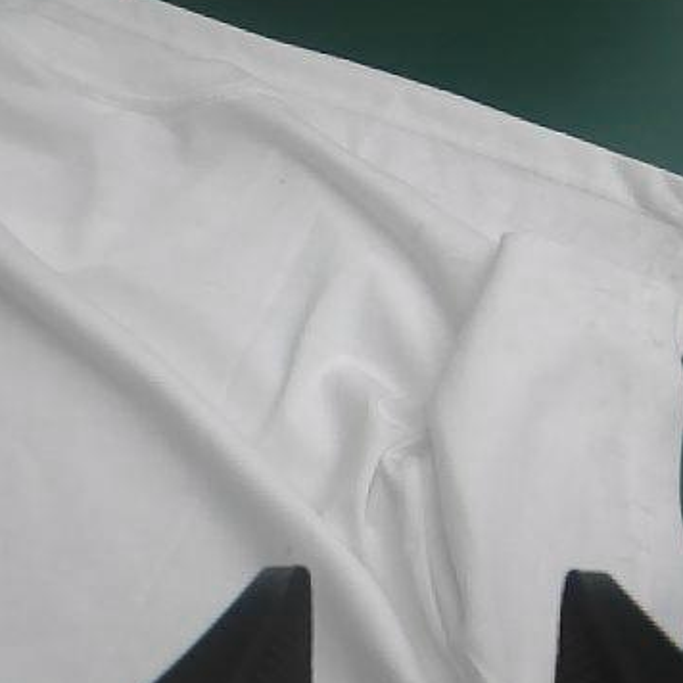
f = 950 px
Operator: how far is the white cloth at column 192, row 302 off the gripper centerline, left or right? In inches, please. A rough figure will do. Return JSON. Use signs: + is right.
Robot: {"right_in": -4}
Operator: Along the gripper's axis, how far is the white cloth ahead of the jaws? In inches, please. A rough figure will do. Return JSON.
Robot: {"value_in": 10}
